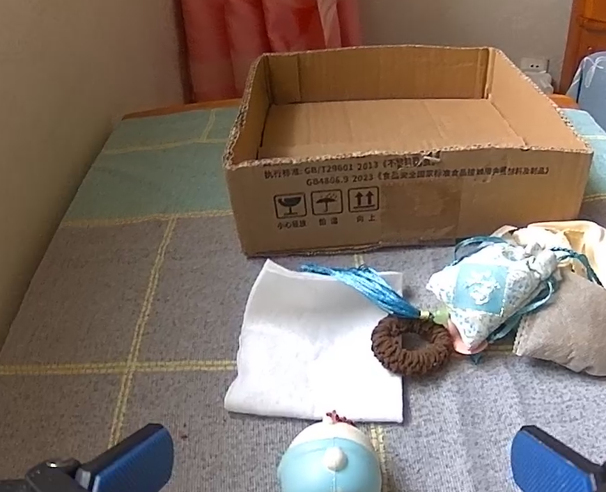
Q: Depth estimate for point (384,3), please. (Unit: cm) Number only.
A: 124.9
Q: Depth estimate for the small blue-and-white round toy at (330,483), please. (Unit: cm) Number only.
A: 19.7
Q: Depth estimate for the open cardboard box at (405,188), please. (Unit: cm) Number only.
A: 34.0
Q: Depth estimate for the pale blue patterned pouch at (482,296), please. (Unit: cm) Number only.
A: 27.7
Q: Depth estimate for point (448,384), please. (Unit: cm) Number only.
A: 27.9
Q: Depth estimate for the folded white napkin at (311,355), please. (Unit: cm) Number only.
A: 29.7
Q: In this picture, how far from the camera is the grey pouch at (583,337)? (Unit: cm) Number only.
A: 26.5
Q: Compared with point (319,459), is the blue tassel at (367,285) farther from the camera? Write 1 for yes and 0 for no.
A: 1
